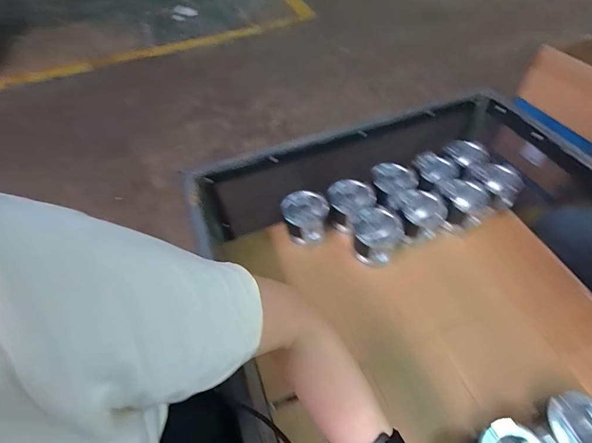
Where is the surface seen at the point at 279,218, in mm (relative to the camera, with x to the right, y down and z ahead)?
(-40, -8, 824)

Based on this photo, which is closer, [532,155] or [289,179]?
[289,179]

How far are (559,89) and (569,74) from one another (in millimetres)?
59

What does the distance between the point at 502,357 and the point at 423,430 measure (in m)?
0.192

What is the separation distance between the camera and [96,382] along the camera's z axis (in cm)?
15.1

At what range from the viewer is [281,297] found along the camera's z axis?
1.118ft

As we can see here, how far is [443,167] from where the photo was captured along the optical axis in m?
0.813

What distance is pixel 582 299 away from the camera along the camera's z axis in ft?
2.272

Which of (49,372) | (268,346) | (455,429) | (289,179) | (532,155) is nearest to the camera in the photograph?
(49,372)

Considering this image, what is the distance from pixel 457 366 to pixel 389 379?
12.5 cm

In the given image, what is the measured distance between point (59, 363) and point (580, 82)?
5.300 ft

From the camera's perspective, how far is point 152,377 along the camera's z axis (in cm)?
17.5

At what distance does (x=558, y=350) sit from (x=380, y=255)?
38.9cm

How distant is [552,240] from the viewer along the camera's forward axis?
0.819 metres

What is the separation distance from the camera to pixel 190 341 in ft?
0.646

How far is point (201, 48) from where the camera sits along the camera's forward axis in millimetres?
2411

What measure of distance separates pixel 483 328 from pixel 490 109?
514mm

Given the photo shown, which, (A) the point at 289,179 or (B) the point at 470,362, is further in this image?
(A) the point at 289,179

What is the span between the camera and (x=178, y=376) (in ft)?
0.624

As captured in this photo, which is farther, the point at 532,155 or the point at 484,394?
the point at 532,155

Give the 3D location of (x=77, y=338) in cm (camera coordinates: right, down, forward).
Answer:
(-9.1, 4.9, 14.2)

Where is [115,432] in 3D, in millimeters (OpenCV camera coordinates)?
(-104, 122, 197)

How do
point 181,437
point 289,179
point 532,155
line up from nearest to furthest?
1. point 181,437
2. point 289,179
3. point 532,155
